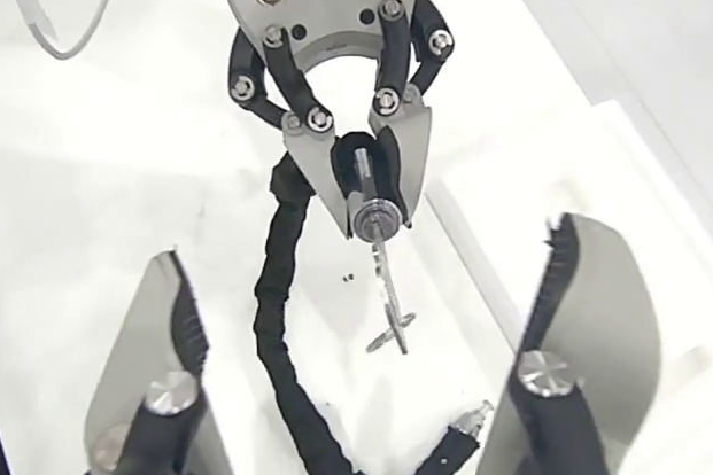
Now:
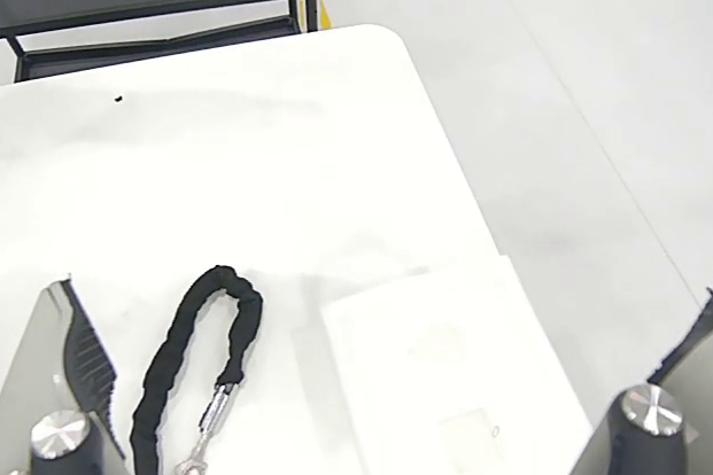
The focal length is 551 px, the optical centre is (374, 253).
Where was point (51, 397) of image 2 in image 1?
moved
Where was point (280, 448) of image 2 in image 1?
[417, 329]
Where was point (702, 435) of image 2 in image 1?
moved
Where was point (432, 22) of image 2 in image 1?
out of view
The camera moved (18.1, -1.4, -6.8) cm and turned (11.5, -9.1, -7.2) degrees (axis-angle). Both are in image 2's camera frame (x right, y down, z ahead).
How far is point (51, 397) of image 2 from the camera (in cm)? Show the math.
In image 1: it moved, so can't triangulate
Depth by eye ≈ 9.3 cm
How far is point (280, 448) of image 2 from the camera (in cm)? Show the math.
In image 1: (417, 329)
Lens distortion: small
Without the rotation = (417, 329) rotated by (-11.5, 9.1, 7.2) degrees = (493, 461)
Disparity in x = 493 - 280 = 213 px
Pixels from centre = 493 - 374 = 119 px
Depth = (focal length * move right - pixels from centre * move ahead) / disparity = (551 * 18.1 - 119 * (-6.8)) / 213 = (9973.1 - (-809.2)) / 213 = 10782.3 / 213 = 50.6 cm
